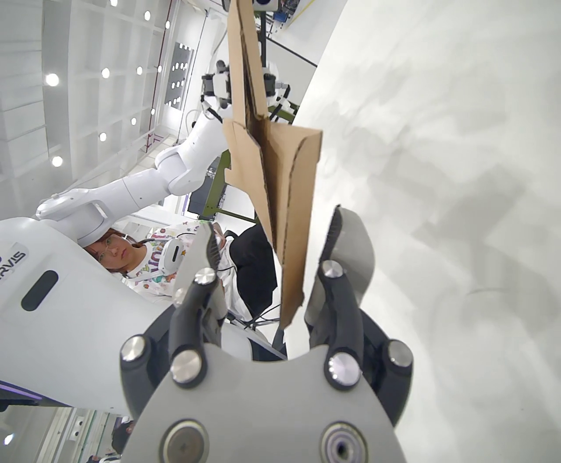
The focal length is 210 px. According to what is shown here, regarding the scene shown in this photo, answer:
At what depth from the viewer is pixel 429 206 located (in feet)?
0.616

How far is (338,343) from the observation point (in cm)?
6.3

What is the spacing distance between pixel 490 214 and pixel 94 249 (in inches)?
40.51

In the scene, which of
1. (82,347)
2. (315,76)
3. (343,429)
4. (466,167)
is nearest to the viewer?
(343,429)

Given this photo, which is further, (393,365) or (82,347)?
(82,347)

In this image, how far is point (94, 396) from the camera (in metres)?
0.313

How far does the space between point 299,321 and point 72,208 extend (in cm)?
53.8

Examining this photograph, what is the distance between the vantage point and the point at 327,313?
0.075 meters

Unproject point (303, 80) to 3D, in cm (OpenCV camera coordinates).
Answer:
(20.6, -95.0, 132.1)

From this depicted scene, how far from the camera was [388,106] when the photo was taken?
0.270 meters

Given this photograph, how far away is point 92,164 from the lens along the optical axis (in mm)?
4891

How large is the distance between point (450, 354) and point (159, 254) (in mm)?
961

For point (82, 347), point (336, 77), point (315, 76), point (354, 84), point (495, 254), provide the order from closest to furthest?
point (495, 254), point (82, 347), point (354, 84), point (336, 77), point (315, 76)

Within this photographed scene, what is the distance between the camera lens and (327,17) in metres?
2.509

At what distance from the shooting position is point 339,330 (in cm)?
6.6

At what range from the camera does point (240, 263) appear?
2.768 feet

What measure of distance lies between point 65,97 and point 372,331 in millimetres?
5902

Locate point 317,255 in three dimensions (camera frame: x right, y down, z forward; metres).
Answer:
(0.075, 0.053, 0.353)

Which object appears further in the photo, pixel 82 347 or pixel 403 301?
pixel 82 347

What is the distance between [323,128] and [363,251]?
0.418 m

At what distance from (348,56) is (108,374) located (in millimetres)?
745

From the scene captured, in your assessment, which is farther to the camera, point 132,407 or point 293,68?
point 293,68

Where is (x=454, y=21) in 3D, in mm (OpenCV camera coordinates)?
(202, -224, 194)
